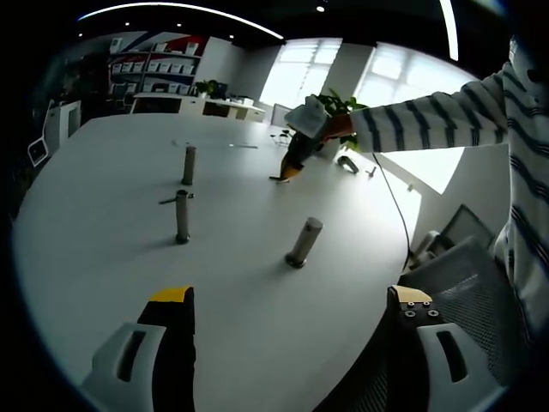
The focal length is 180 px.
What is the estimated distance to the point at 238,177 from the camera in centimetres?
37.2

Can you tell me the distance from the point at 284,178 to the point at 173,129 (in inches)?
18.98

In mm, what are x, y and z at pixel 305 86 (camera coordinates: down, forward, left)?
(-2348, 2864, -350)

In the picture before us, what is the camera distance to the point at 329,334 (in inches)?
6.08

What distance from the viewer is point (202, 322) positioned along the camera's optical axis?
0.409 ft

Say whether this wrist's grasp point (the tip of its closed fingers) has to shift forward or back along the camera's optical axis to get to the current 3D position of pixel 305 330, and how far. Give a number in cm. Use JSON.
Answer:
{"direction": "forward", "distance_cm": 3.7}

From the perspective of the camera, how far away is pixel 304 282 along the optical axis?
0.21 meters

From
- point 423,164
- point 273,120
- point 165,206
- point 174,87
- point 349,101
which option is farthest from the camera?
point 174,87

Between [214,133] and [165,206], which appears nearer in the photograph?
[165,206]

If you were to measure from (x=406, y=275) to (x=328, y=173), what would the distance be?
1.527 ft

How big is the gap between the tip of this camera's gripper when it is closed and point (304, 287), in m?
0.09

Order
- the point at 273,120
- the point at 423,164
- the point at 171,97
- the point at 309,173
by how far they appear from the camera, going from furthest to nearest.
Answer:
the point at 171,97, the point at 423,164, the point at 273,120, the point at 309,173

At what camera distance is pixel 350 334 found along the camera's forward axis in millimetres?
159

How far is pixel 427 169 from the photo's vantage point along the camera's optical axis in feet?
5.68

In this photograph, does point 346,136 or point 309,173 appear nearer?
point 309,173

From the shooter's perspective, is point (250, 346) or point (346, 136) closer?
point (250, 346)

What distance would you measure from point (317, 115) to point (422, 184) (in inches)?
88.00

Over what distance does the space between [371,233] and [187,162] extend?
0.39 m

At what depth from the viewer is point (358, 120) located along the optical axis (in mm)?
323

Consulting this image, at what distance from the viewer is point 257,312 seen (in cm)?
15.5

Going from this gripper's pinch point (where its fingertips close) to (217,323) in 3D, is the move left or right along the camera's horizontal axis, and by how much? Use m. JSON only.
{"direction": "left", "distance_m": 0.066}

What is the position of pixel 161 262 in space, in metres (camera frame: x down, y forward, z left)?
(0.056, 0.154, 0.134)

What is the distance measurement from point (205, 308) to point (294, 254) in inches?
4.85

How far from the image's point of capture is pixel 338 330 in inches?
6.34

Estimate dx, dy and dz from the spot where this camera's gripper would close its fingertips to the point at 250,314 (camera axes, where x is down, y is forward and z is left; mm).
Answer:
(41, 35, 38)

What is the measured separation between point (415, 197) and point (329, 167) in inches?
34.66

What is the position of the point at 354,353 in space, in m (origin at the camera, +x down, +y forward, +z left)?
(0.152, 0.138, -0.072)
